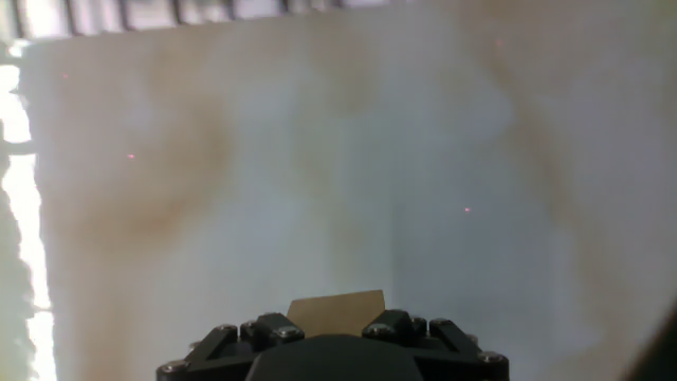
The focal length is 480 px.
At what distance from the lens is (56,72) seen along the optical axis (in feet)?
1.180

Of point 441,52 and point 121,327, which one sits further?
point 121,327

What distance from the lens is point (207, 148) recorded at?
0.364 meters

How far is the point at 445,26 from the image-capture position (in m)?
0.348

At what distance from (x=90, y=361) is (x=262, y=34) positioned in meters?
0.295

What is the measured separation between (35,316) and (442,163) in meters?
0.346

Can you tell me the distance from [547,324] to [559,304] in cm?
1.8

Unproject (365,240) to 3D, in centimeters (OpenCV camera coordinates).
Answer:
(1.8, 4.2, 37.0)

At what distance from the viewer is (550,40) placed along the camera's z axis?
0.348m

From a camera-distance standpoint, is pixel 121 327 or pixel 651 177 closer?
pixel 651 177

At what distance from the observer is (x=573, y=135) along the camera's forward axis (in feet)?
1.169

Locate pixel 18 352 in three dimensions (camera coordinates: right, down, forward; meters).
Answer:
(-0.264, 0.136, 0.390)

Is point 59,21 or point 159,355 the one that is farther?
point 159,355

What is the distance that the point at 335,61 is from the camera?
1.159 ft

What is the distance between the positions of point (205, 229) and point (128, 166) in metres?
0.075

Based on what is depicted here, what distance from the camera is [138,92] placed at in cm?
36.0

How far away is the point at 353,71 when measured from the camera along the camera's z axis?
35.4cm

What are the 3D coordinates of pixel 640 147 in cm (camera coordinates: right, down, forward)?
(22.2, -2.9, 35.6)

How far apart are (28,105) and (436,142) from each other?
31.0 cm

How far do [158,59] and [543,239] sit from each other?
32.0 cm

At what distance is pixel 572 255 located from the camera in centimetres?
36.8
